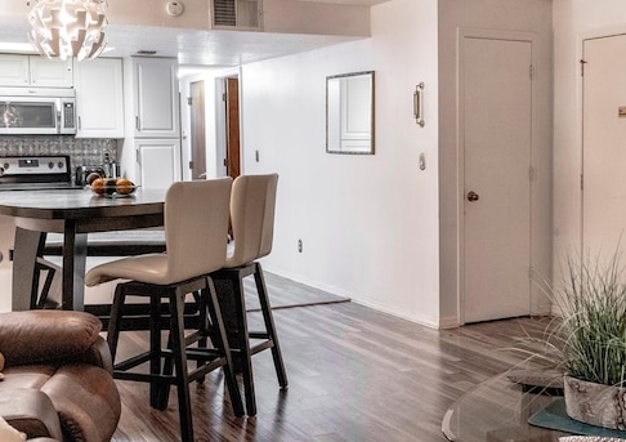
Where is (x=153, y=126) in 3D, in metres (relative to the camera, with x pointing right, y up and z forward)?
(-1.54, 0.91, 8.35)

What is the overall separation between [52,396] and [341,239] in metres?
4.59

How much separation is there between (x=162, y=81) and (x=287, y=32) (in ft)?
7.76

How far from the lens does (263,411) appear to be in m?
4.11

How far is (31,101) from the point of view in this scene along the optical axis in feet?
26.1

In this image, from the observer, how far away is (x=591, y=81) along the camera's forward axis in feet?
19.3

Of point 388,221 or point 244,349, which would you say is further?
point 388,221

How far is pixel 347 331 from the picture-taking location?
19.1ft

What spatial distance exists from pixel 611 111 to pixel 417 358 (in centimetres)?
218

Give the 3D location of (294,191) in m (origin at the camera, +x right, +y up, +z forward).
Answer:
(-0.17, 0.27, 7.92)

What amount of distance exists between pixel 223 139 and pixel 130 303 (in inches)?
189

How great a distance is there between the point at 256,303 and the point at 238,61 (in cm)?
272

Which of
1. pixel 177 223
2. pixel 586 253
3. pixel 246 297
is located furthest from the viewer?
pixel 246 297

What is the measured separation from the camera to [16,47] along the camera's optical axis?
7.40 m

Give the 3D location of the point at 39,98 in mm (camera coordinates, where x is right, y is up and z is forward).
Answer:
(-2549, 1139, 8036)

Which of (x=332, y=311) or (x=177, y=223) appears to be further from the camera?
(x=332, y=311)

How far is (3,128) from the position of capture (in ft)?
25.8

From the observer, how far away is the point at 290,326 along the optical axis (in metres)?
5.98

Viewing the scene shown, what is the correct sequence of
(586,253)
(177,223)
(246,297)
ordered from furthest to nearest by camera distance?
(246,297) → (586,253) → (177,223)

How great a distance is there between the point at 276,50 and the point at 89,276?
4045mm

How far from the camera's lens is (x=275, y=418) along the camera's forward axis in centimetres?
401

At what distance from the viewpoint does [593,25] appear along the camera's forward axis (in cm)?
588

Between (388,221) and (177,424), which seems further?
(388,221)
